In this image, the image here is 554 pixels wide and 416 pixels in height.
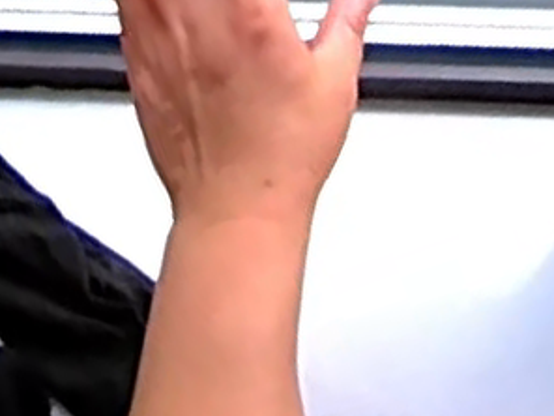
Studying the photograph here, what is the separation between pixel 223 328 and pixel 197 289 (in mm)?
19

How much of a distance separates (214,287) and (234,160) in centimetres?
5.1

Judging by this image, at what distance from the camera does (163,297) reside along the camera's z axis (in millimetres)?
482

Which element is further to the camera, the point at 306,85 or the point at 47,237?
the point at 47,237

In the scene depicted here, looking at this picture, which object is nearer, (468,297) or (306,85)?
(306,85)

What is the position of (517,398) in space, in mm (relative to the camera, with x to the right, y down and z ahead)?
(111, 89, 623)

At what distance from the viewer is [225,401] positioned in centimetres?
44.8

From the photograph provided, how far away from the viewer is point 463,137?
668 mm

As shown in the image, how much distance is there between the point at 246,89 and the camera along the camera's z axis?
48.9 cm

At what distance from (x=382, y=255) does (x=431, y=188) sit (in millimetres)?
44

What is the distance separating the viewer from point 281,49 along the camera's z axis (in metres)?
0.492

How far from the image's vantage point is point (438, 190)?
2.153 ft

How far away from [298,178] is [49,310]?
161 mm

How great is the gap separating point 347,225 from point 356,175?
0.086ft

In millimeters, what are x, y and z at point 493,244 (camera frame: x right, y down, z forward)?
(104, 18, 653)

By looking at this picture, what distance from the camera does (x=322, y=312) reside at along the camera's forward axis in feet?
2.046

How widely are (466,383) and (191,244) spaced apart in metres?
0.198

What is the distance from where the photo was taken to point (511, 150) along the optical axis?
66.8cm

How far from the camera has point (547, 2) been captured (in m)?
0.687

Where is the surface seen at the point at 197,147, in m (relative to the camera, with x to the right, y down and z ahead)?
(-0.030, -0.023, 0.496)
